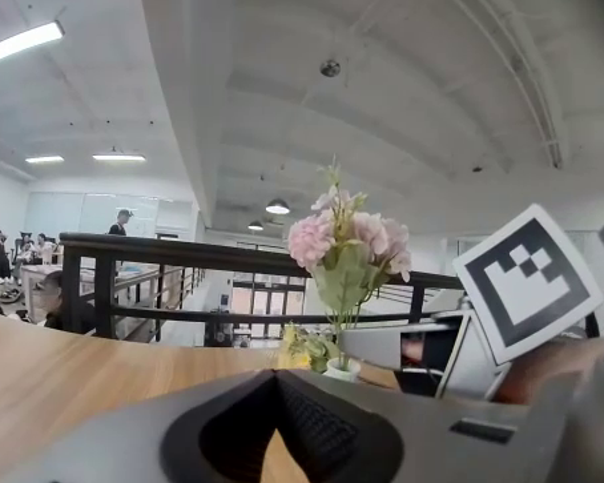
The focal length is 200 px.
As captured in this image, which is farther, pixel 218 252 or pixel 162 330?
pixel 162 330

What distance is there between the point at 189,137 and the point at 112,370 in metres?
2.186

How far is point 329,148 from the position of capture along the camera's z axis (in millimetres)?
4272

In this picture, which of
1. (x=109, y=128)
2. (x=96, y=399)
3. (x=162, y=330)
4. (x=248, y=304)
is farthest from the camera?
(x=248, y=304)

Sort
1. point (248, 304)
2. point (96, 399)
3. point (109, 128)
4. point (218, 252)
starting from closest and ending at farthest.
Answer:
point (96, 399) → point (218, 252) → point (109, 128) → point (248, 304)

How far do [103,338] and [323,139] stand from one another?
4.427 metres

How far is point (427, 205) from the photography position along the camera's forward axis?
555.4cm

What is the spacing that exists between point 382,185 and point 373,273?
618.9 cm

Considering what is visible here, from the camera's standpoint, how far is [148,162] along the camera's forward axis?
12.941 ft

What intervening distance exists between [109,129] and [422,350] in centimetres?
566.2

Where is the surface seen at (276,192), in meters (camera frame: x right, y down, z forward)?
(-0.753, -1.500, 6.026)

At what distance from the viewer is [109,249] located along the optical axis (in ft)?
1.482

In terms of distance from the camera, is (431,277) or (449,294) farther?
(449,294)

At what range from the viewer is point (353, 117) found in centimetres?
333.6

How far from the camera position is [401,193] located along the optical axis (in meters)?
6.069

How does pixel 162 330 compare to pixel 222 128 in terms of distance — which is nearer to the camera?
pixel 162 330

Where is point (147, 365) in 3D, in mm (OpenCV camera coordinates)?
(-299, 239, 272)

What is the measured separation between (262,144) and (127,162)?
3.398 metres

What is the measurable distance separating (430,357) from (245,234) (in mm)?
5948

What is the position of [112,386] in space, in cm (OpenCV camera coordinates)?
(-29.7, 22.7, 17.9)

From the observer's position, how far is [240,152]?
4.346m

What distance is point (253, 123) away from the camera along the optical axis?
350.0 centimetres

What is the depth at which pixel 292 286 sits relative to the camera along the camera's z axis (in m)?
6.669
